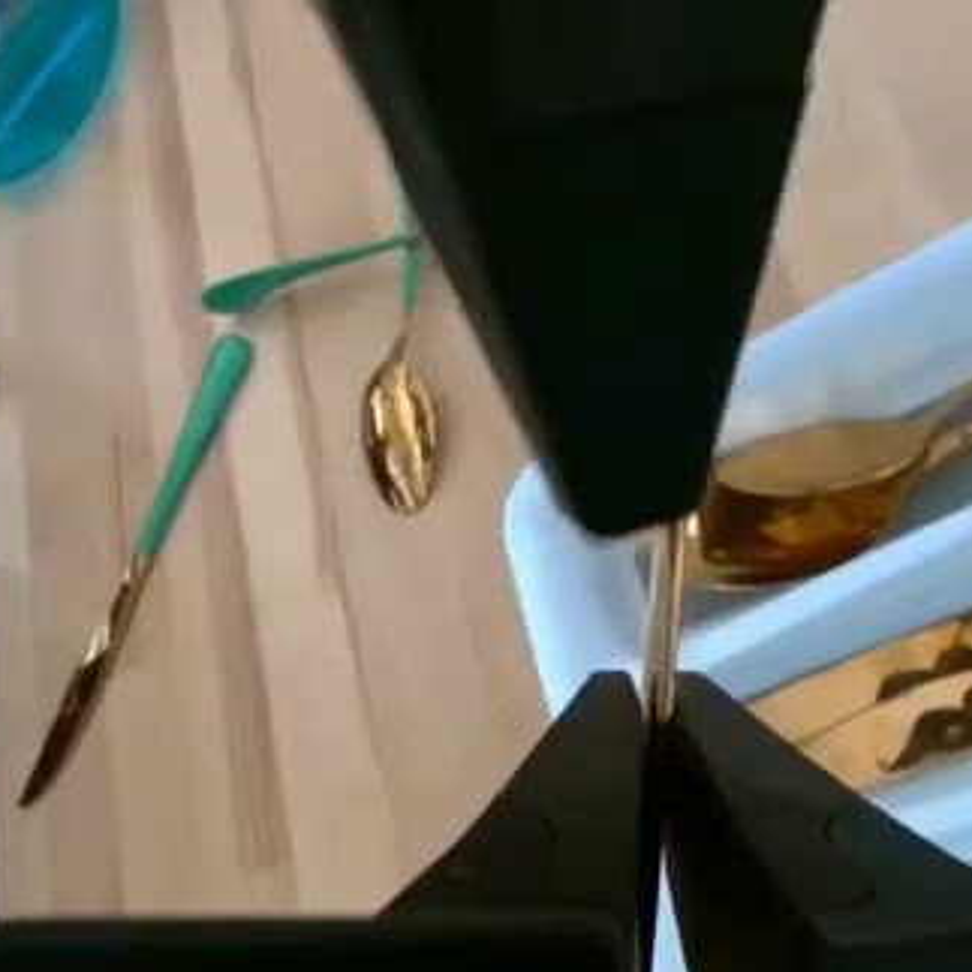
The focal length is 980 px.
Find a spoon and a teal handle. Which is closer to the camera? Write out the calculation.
Spoon: at (811, 492), depth ~ 25.0 cm
Teal handle: at (227, 365), depth ~ 41.6 cm
Depths: 25.0 < 41.6
Closer: spoon
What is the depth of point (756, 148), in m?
0.07
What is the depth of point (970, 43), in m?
0.28
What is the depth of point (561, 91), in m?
0.07
